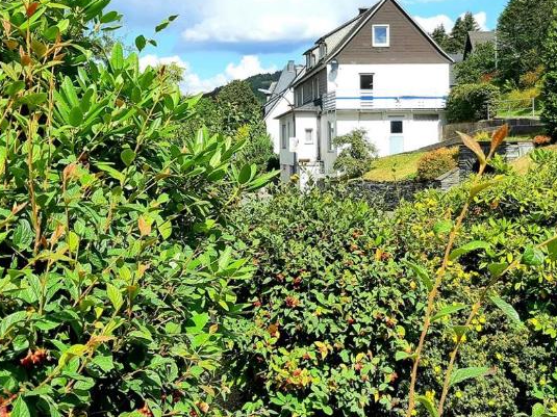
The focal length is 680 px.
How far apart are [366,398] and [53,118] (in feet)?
11.8

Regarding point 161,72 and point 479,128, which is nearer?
point 161,72

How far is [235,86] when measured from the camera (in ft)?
227

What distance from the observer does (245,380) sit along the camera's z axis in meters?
5.62

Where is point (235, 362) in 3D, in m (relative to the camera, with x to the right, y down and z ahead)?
(-0.34, 1.25, 5.60)

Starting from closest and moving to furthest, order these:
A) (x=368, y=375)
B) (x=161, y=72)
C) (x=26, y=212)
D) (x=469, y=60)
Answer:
(x=26, y=212) < (x=161, y=72) < (x=368, y=375) < (x=469, y=60)

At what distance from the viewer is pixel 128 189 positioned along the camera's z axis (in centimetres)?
244

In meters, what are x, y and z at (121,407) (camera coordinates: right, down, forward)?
(-0.49, 0.62, 2.16)

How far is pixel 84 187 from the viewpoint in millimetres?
2141

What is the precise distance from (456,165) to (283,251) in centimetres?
2365

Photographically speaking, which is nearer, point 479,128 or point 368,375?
point 368,375

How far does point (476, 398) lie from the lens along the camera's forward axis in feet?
17.8

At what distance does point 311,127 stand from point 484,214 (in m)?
40.4

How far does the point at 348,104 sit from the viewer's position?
1682 inches

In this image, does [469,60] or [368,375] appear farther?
[469,60]

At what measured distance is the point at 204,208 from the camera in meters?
2.75

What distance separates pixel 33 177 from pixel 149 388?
73 cm

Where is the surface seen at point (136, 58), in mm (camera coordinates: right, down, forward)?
(-579, -616, 2759)

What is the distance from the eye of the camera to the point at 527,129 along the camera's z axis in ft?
94.6

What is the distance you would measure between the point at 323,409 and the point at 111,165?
3.34m

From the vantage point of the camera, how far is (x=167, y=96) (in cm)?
264

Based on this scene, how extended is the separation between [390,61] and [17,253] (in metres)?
43.6

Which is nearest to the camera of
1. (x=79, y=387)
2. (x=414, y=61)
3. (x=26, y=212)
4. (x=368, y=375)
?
(x=79, y=387)
